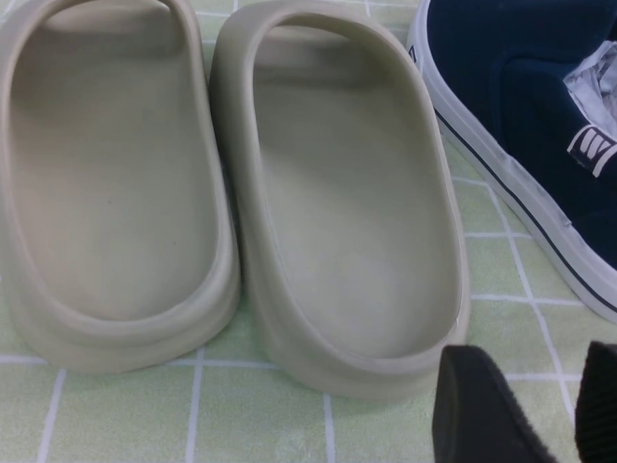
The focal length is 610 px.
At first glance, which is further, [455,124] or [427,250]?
[455,124]

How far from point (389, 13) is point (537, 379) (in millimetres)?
348

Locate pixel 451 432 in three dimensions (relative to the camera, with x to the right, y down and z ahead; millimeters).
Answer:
(23, 32, 98)

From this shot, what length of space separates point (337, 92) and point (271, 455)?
219 millimetres

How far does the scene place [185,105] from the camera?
1.131 ft

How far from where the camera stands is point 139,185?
0.317 metres

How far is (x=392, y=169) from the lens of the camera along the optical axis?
13.53 inches

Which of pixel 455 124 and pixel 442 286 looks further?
pixel 455 124

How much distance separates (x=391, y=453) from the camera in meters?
0.260

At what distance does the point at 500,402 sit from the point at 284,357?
178mm

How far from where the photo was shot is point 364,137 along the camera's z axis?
0.359m

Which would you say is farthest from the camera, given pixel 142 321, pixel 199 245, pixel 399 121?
pixel 399 121

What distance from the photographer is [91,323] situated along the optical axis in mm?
239

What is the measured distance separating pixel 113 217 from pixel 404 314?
151 millimetres

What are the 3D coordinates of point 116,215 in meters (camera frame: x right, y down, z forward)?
(-0.096, -0.008, 0.305)

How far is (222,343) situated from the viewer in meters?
0.285

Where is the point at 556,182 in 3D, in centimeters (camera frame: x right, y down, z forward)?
(13.1, -2.6, 32.9)

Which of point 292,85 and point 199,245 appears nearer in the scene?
point 199,245

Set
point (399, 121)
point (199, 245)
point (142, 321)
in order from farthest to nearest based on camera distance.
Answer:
1. point (399, 121)
2. point (199, 245)
3. point (142, 321)

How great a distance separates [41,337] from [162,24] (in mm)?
218

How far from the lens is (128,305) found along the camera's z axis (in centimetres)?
27.0

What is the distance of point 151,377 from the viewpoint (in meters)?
0.267

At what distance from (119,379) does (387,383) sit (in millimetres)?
115
